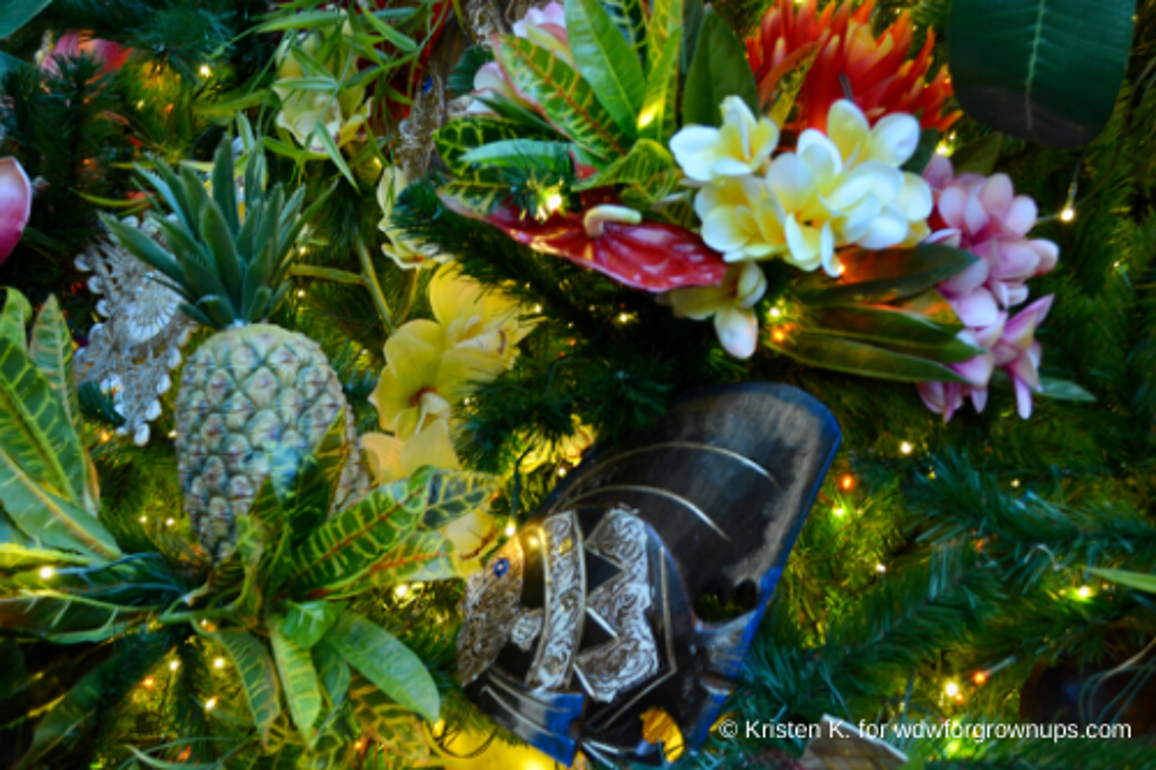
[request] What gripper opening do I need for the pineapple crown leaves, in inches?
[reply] 4.3 inches
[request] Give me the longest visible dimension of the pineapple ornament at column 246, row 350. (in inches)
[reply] 8.5 inches
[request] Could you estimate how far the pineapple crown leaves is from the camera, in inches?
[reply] 26.0 inches
